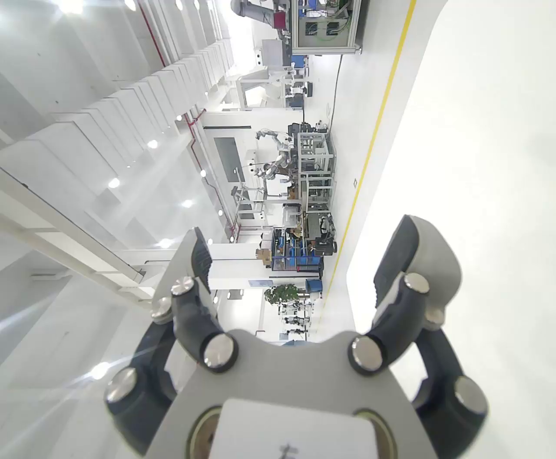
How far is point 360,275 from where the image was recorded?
2.661ft

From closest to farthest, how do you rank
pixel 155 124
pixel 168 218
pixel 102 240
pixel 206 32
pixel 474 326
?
1. pixel 474 326
2. pixel 102 240
3. pixel 155 124
4. pixel 168 218
5. pixel 206 32

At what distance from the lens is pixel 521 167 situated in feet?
0.72

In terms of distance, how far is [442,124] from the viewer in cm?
33.6

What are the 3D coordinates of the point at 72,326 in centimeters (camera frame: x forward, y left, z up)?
(314.2, 362.0, -182.4)

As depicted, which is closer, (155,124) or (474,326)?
(474,326)

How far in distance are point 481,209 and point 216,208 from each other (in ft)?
22.62

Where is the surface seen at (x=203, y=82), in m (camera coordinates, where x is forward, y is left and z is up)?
(4.856, 2.284, 3.319)

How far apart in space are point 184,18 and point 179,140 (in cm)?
271.0

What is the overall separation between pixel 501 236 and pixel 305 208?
4485 millimetres

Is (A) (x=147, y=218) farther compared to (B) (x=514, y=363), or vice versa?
(A) (x=147, y=218)

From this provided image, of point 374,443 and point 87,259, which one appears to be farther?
point 87,259

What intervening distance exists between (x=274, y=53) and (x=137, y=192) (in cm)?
437.7

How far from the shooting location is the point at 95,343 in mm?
3475

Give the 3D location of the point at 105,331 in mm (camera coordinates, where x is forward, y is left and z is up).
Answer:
(3672, 3579, -2214)

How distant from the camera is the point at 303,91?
5798 millimetres

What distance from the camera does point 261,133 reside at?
19.570ft

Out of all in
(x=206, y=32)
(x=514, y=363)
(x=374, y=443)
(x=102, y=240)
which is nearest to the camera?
(x=374, y=443)

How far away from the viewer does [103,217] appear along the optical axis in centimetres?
323.6

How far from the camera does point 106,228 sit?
323.1 cm

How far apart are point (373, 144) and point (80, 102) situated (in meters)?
4.59

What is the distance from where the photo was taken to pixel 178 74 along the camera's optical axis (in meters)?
4.12

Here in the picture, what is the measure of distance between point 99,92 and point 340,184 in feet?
15.12
